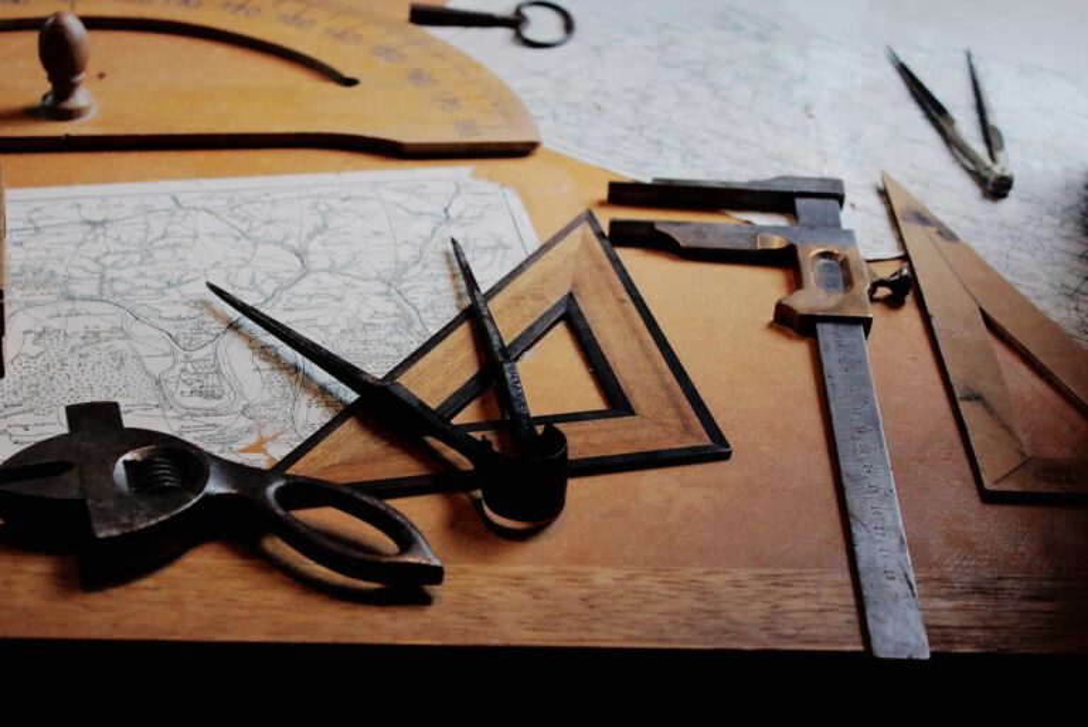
What's the real length of the dark wooden knob, longest dimension?
A. 23.6 cm
B. 6.4 cm
C. 12.3 cm
B
What's the depth to the dark wooden knob?
A. 171.3 cm
B. 101.1 cm
B
Where along the depth axis is the triangular wooden frame at 527,318, counting from the camera?
A. 89.9 cm
B. 9.8 cm
C. 43.0 cm
D. 20.6 cm
A
